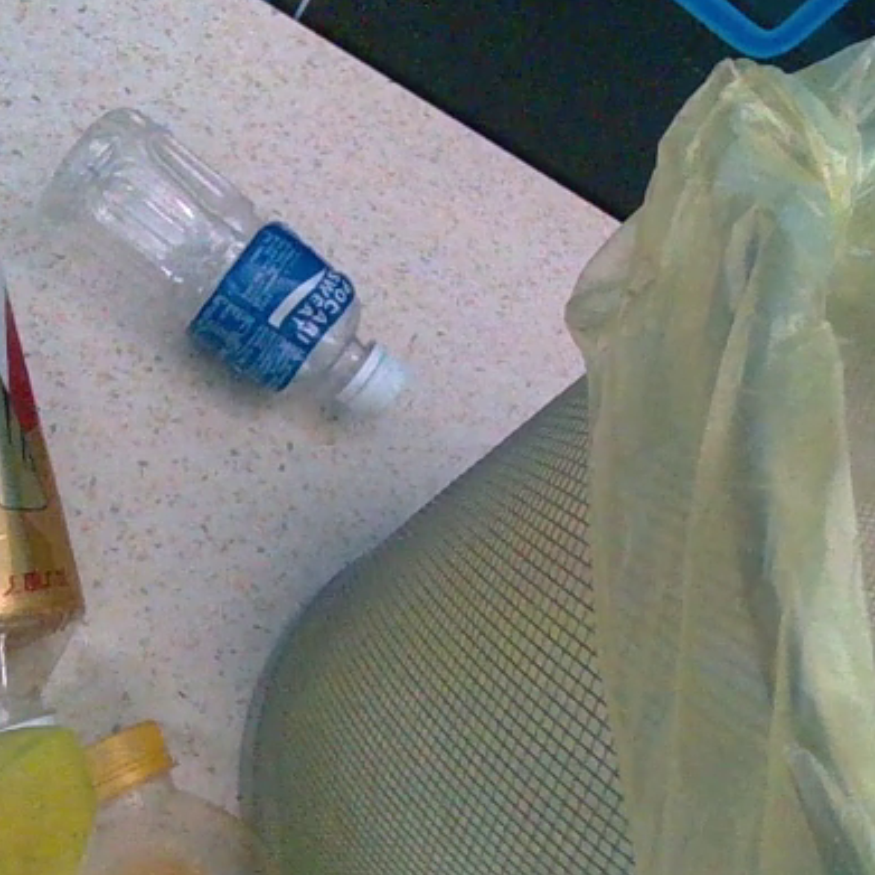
Which way the blue-labelled bottle moves to reach the thin bag liner, left or right in the image: right.
the thin bag liner is the destination; in depth from the camera, the blue-labelled bottle goes closer
